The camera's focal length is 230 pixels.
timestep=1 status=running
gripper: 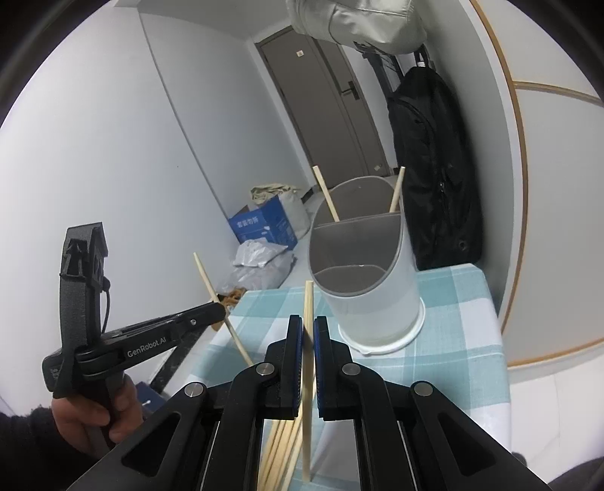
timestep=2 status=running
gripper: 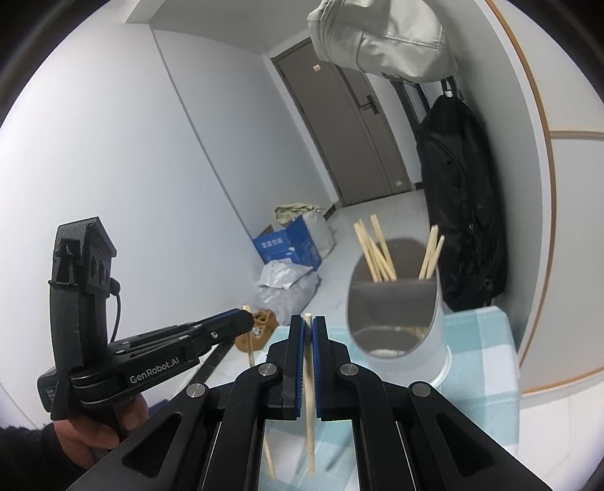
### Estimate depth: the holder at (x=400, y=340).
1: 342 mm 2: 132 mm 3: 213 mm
3

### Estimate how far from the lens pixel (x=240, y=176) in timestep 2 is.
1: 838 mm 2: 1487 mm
2

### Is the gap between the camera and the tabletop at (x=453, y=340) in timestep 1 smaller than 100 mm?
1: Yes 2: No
2

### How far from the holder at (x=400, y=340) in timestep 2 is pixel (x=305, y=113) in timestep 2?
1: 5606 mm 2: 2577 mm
2

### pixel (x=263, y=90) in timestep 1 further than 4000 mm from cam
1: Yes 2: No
2

